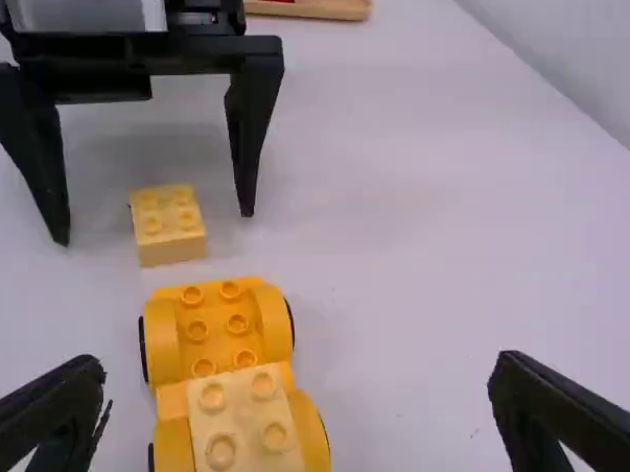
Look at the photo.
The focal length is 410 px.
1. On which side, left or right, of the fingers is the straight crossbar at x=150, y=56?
I'm going with left.
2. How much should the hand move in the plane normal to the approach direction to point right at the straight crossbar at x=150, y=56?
It's 6.3 cm to the left and 6.2 cm up in the gripper's frame.
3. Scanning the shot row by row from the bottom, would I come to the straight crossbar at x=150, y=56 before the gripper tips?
No.
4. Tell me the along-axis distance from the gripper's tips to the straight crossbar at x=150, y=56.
11.5 cm or so.
